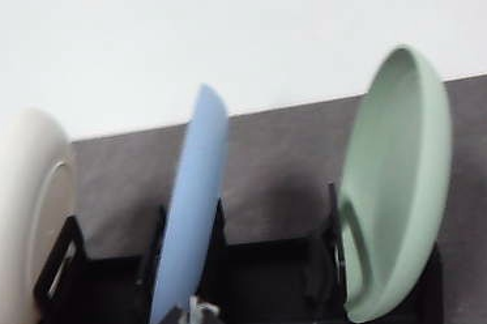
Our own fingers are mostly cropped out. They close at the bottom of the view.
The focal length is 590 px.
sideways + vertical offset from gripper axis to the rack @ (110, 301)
Left by 7.8 cm and down by 20.2 cm
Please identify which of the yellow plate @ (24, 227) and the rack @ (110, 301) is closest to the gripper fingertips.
The yellow plate
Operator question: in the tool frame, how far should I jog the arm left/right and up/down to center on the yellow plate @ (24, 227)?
Left by 12.1 cm and down by 9.2 cm
